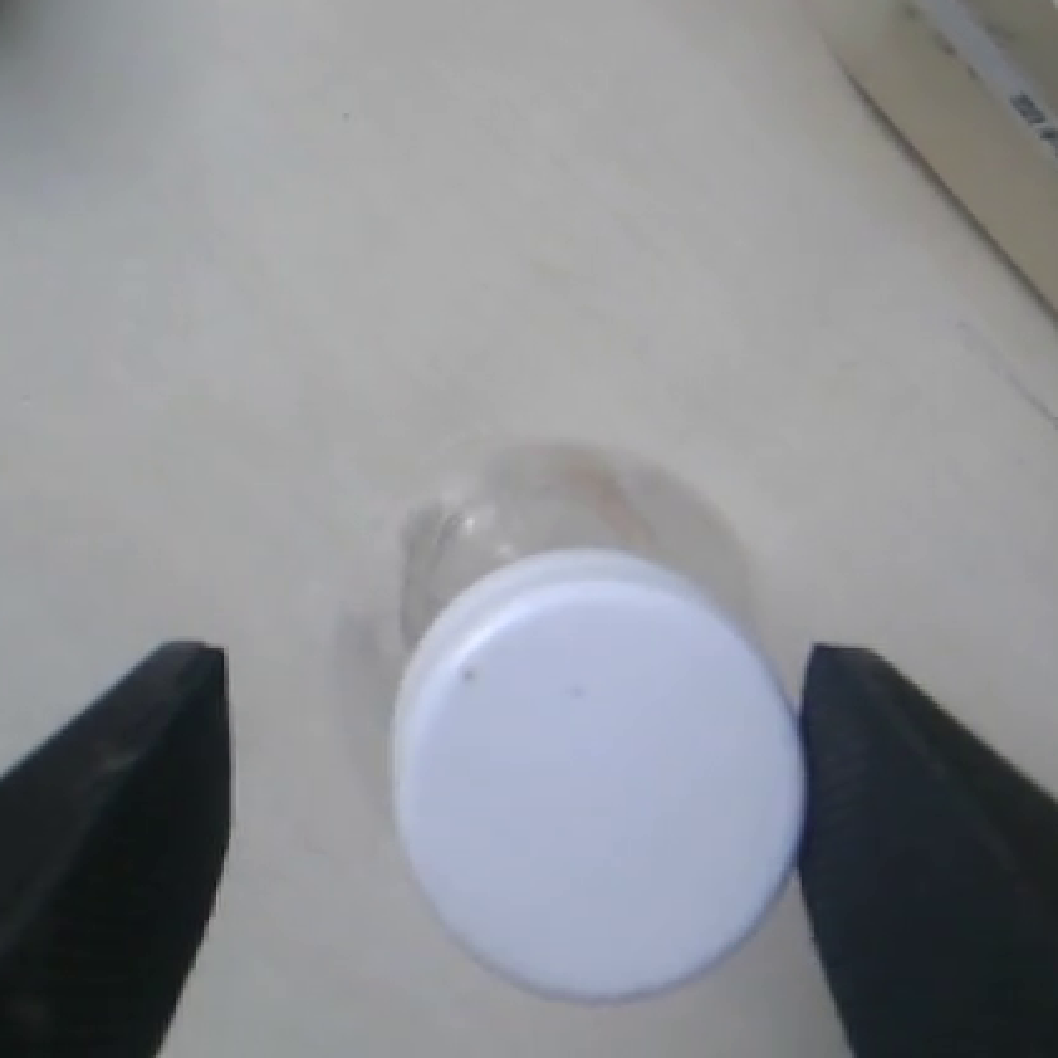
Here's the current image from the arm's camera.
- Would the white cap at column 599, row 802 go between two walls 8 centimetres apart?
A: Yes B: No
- A
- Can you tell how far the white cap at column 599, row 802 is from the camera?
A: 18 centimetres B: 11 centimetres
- B
